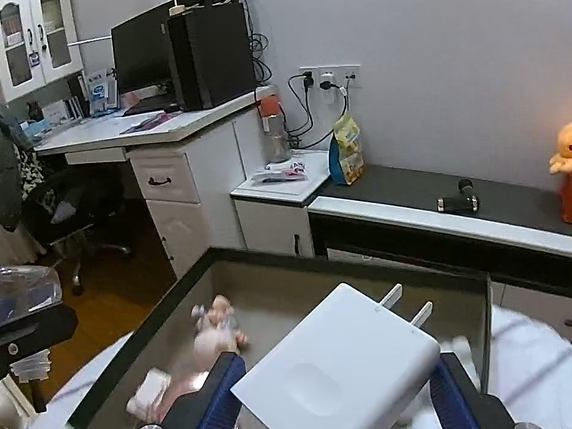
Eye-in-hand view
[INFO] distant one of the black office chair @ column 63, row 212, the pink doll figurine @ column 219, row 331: black office chair
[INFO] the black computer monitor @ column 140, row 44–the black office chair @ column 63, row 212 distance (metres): 0.863
